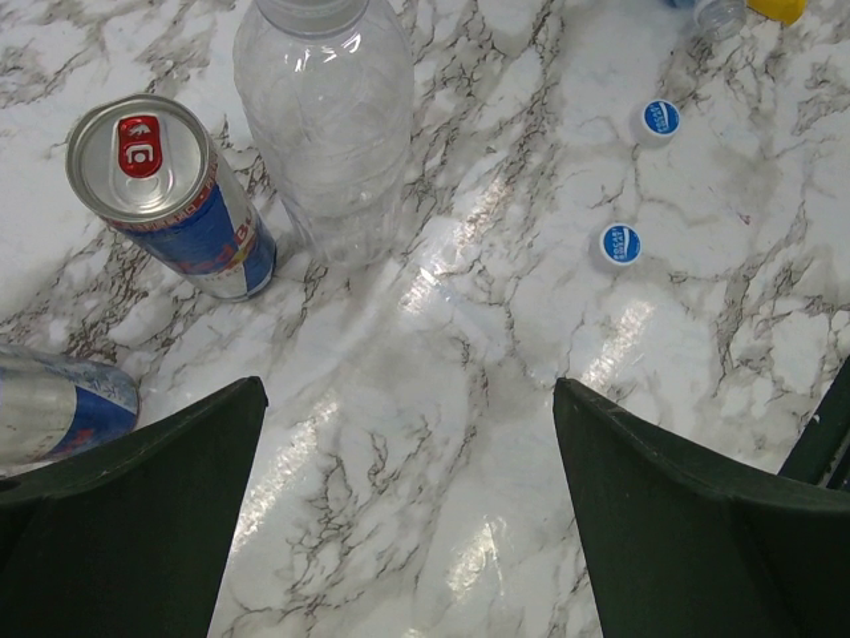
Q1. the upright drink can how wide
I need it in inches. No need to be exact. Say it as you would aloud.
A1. two inches

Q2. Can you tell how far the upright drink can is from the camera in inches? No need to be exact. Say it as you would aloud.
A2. seven inches

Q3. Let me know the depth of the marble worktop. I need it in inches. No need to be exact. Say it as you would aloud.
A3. twelve inches

